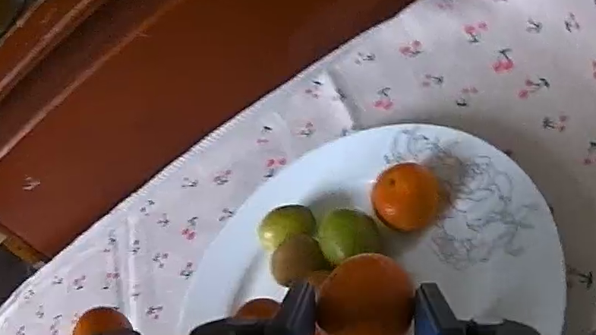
Before I pick it up, is the small orange at (405, 195) wider than 1.5 cm? Answer in JSON.
Answer: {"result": true}
camera to the small orange at (405, 195) distance pls
Give it in cm. Answer in JSON.
Answer: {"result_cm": 26.0}
